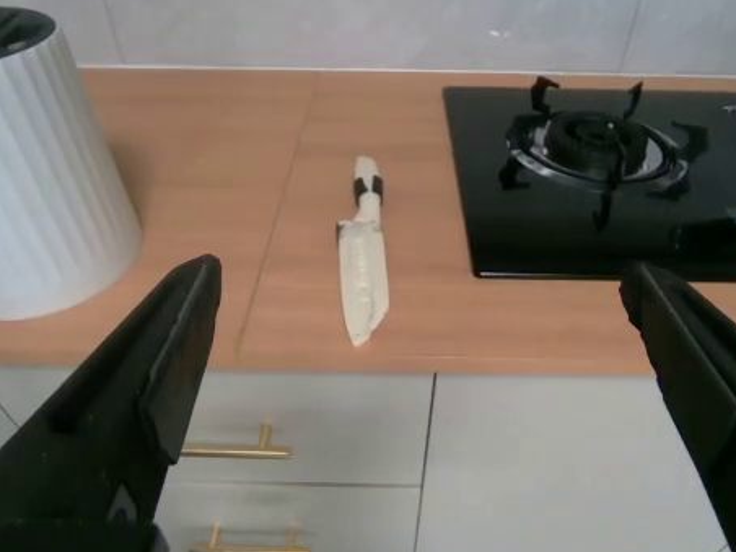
<question>How wide does the hand have to open to take the knife, in cm?</question>
<answer>4.4</answer>
<question>What's the depth of the knife in this frame, in cm?</question>
<answer>48.8</answer>
<question>Tell me how far it is between the knife and the holder. [cm]</question>
<answer>28.0</answer>
<question>Depth reading at the holder, in cm?</question>
<answer>37.9</answer>
